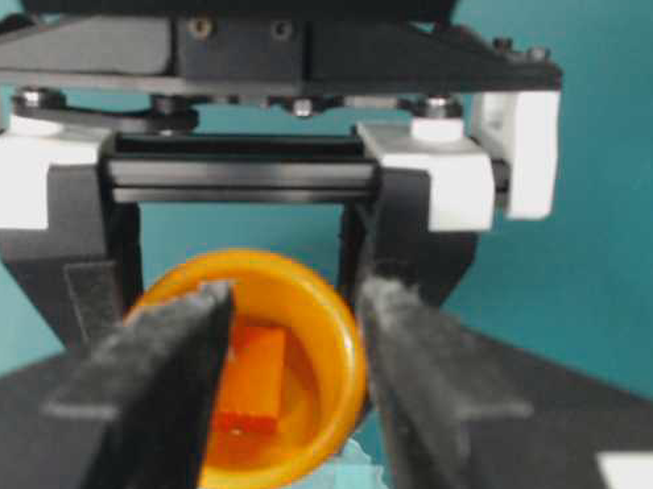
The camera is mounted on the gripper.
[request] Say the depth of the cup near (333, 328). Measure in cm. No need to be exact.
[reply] Roughly 20 centimetres from the viewpoint.
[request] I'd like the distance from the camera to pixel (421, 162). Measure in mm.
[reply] It's about 180 millimetres away.
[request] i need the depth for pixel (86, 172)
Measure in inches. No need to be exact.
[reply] Depth: 7 inches.
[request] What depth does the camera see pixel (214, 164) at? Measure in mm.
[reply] The camera is 178 millimetres from pixel (214, 164).
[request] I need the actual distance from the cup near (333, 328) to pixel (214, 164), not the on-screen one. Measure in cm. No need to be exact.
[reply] My estimate is 5 centimetres.
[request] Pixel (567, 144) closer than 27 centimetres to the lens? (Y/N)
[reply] N.
